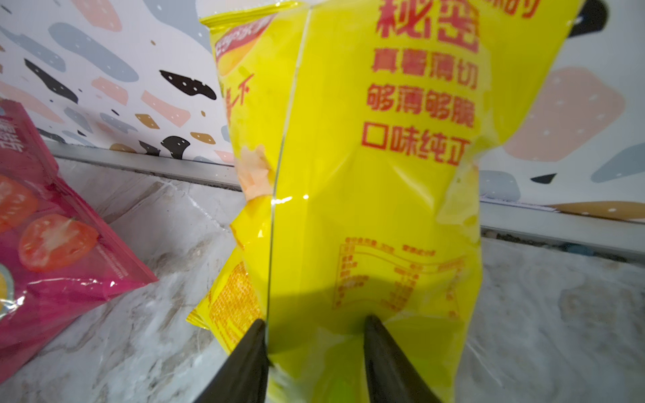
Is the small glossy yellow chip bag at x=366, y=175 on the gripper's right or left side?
right
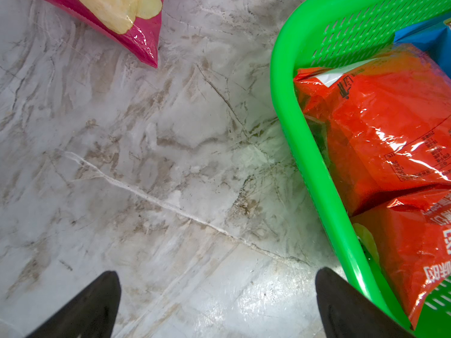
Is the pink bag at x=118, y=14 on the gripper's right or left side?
left
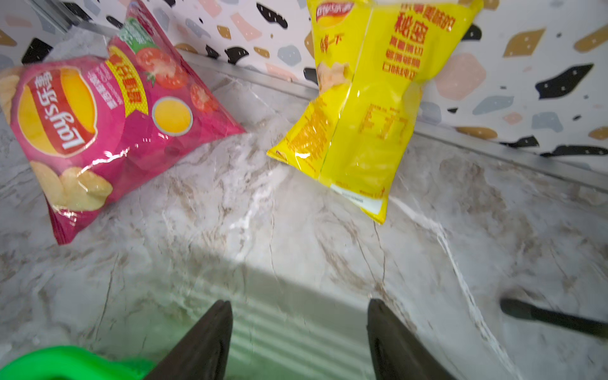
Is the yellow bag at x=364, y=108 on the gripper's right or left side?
right
